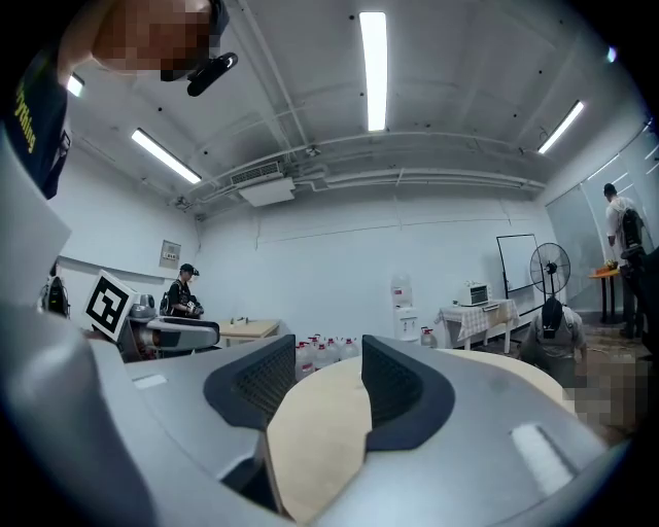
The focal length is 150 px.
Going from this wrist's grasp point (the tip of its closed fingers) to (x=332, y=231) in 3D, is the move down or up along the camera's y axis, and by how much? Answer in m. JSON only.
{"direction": "up", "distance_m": 0.556}

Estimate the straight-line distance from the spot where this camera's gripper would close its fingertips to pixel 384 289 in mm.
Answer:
2324

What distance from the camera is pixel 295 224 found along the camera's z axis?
8.906 feet

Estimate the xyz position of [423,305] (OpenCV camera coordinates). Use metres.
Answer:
(1.434, 0.666, 2.090)

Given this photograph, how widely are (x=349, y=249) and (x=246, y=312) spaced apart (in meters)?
2.126

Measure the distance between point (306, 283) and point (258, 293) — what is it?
898mm

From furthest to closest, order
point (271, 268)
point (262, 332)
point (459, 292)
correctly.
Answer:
point (271, 268) → point (459, 292) → point (262, 332)

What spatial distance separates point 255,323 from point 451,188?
4.039 meters

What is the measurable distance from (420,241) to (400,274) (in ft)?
2.434

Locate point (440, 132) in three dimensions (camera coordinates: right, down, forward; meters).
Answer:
(1.441, -1.668, 1.400)

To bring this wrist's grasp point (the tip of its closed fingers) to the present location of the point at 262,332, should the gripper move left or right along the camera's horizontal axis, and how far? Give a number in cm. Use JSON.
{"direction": "left", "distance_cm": 69.8}

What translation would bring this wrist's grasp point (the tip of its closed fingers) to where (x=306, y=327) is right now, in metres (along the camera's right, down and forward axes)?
(-0.343, 0.999, 2.220)

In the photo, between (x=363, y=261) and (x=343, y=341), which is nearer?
(x=343, y=341)

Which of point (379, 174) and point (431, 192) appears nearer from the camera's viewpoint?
point (379, 174)

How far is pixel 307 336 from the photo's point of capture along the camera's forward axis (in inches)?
90.57

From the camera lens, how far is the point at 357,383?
566mm

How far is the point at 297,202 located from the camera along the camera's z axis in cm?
279.6

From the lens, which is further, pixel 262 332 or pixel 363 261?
pixel 363 261

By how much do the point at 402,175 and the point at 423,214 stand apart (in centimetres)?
76.5

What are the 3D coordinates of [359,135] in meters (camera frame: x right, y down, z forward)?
(0.384, -1.545, 1.585)

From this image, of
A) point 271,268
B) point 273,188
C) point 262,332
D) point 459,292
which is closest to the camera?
point 262,332

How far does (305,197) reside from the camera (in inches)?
109.59

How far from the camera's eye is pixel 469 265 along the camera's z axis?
204.7cm

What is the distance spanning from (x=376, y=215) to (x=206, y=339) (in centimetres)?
265.2

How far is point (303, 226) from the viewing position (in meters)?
2.676

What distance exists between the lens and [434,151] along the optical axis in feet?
7.441

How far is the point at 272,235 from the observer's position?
275.7cm
